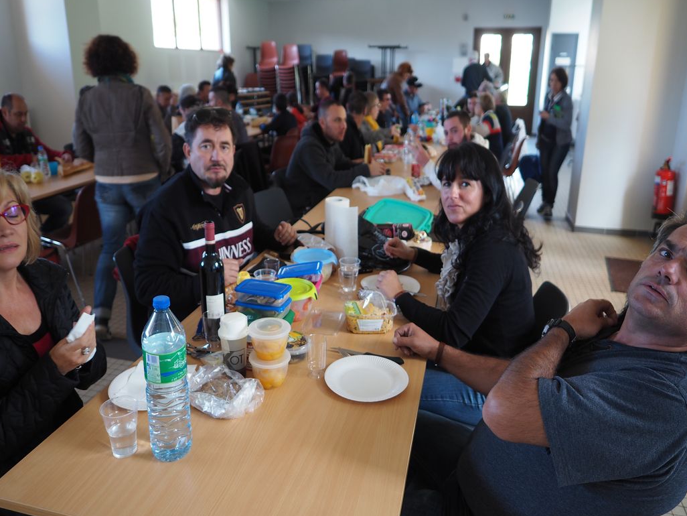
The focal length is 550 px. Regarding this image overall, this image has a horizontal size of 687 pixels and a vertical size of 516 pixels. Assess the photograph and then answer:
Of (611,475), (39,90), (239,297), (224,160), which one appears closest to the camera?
(611,475)

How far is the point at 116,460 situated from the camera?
115cm

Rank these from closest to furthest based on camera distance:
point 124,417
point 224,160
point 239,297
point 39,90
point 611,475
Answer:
1. point 611,475
2. point 124,417
3. point 239,297
4. point 224,160
5. point 39,90

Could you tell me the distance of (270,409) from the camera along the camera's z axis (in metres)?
1.33

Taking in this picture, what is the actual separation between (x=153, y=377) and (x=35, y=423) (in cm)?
38

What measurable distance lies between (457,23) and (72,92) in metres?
9.43

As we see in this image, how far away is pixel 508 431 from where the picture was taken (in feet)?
3.64

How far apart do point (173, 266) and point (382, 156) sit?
130 inches

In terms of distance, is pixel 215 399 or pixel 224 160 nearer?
pixel 215 399

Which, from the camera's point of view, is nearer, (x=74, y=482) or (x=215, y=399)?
(x=74, y=482)

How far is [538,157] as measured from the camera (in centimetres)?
638

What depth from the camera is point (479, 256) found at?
1.82 m

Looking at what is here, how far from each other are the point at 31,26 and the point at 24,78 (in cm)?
66

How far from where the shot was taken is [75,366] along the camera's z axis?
4.31ft

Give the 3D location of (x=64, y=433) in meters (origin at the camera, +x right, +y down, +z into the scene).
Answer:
(-0.63, 0.40, 1.23)

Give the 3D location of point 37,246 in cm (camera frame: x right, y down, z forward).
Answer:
(-84, -3, 149)

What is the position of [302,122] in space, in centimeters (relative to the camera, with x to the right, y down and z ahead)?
(-50, -167, 677)

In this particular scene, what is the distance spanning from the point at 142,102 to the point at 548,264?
3363mm

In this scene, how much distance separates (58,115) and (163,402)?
6.98 meters

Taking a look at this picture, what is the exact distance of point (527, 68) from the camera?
12858 mm

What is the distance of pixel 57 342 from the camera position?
4.82 feet

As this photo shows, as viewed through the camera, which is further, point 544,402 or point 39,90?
point 39,90

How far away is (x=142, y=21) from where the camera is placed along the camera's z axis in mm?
9002
